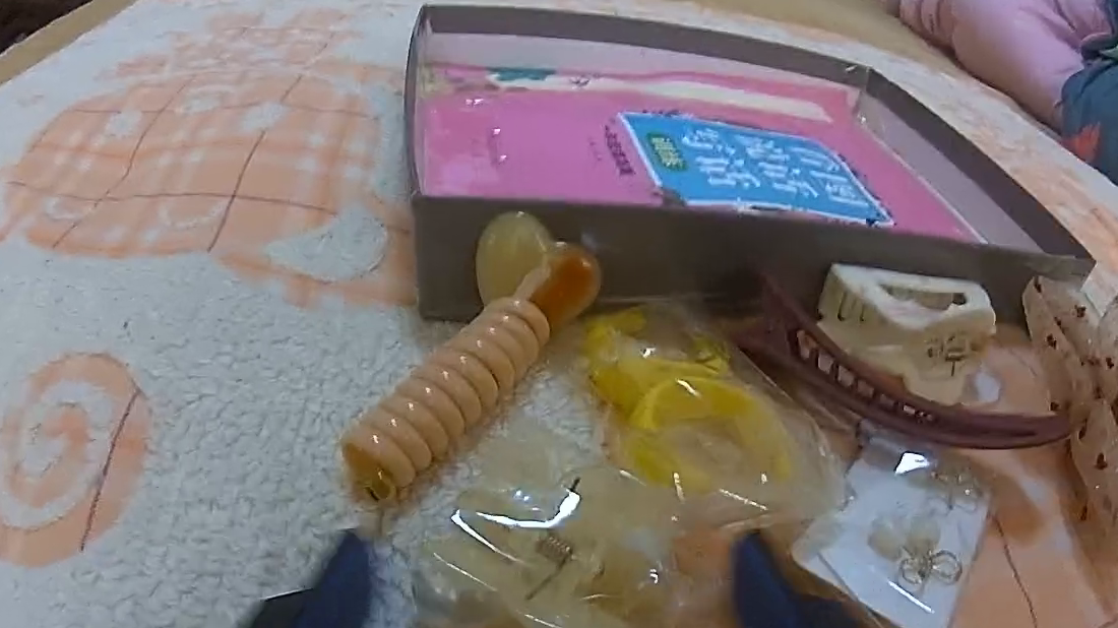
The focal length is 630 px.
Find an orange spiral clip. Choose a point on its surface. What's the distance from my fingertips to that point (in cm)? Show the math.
Where the fingertips would meet: at (546, 550), depth ≈ 13.1 cm
Orange spiral clip: at (467, 379), depth ≈ 13.8 cm
Forward = object depth - fingertip depth = 13.8 - 13.1 = 0.7 cm
Right of the fingertips ≈ -1.8 cm
Down from the fingertips ≈ -3.7 cm
Straight-line distance = √(forward² + right² + down²) = √(0.7² + (-1.8)² + (-3.7)²) = 4.2 cm
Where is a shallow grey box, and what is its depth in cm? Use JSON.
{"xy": [653, 251], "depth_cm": 16.7}
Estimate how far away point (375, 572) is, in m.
0.116
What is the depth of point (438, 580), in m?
0.101
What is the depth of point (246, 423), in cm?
13.6
